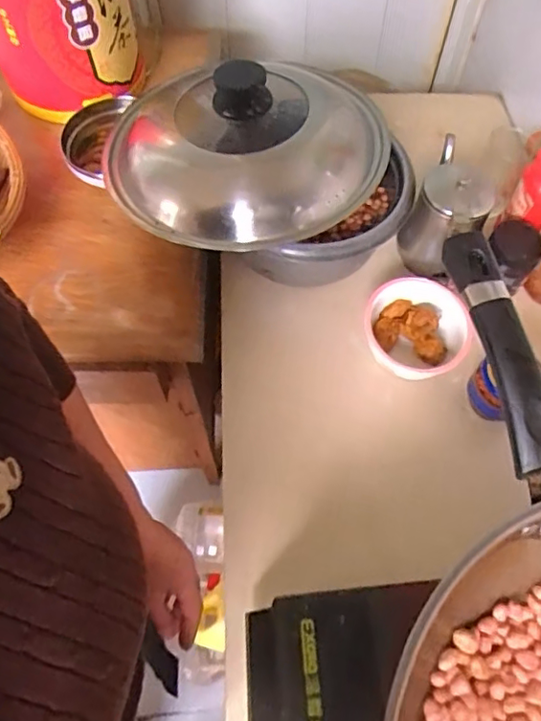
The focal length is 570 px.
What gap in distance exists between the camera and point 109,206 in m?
0.778

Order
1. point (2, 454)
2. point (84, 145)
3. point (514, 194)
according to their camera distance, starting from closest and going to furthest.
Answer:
point (2, 454) < point (514, 194) < point (84, 145)

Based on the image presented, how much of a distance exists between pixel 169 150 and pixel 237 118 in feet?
0.337

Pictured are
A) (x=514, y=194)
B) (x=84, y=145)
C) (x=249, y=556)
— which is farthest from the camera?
(x=84, y=145)

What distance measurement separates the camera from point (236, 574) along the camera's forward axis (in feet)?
1.979

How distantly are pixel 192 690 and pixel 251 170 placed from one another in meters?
1.036

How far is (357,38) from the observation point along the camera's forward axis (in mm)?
1141

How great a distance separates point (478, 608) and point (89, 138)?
72.4 centimetres

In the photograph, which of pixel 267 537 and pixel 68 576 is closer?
pixel 68 576

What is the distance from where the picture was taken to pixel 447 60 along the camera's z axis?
1104 mm

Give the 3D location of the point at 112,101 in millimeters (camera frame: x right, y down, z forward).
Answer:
(-224, -369, 787)

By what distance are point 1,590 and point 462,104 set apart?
3.199 feet

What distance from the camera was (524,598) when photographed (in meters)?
0.409

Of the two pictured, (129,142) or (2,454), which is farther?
(129,142)

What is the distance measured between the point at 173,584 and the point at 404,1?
3.543 ft

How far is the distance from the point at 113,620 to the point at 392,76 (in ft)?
4.102

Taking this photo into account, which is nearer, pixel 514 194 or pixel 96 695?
pixel 96 695

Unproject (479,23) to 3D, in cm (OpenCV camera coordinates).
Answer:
(38.8, -62.8, 97.4)

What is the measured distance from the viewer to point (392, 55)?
3.799ft

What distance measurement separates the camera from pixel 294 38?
124.2 centimetres

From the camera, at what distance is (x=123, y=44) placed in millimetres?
799

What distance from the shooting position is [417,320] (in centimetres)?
66.7

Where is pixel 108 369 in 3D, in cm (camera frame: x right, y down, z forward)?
(-19.1, 0.6, 69.9)
